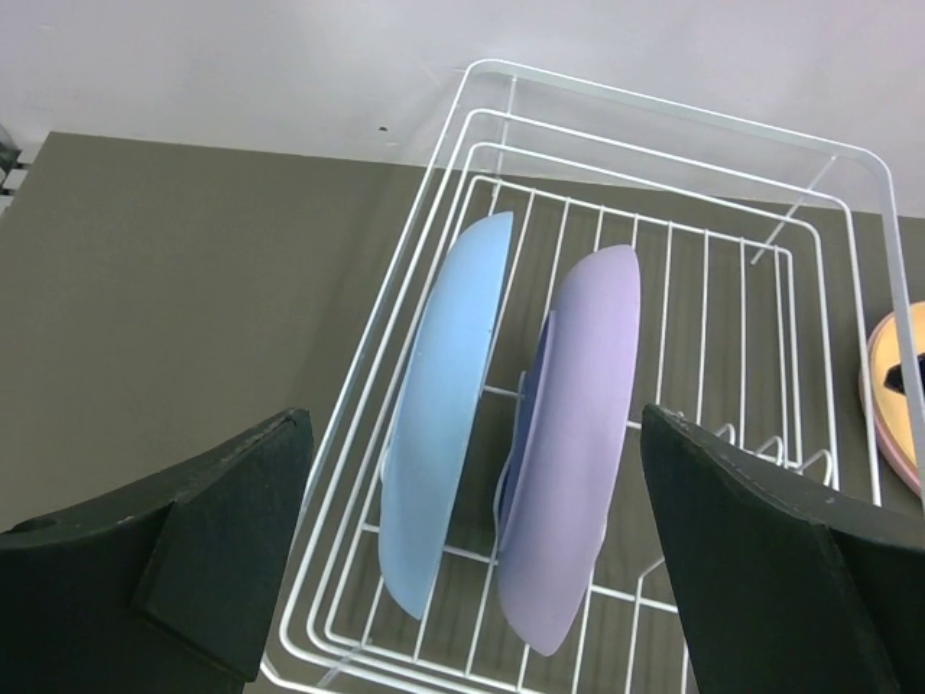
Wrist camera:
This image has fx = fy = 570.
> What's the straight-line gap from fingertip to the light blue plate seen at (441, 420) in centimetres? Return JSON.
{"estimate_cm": 4.9}
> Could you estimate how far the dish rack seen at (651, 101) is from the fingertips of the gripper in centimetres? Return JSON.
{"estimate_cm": 38.2}
